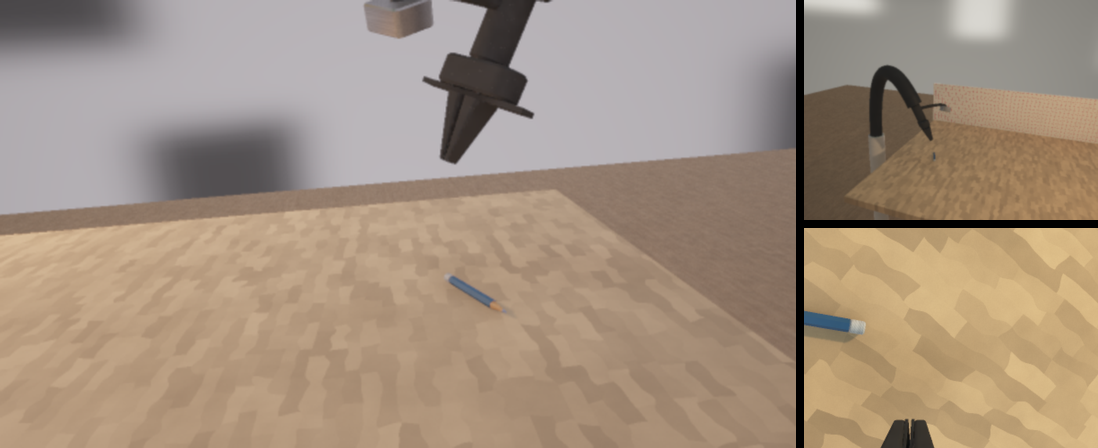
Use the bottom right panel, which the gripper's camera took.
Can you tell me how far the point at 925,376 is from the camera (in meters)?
0.26

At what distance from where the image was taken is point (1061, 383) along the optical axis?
29.0 centimetres

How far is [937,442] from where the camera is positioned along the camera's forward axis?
27.2 centimetres

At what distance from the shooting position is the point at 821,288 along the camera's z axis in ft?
0.75

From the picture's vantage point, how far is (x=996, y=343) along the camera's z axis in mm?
268

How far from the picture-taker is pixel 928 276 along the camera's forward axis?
0.24 meters
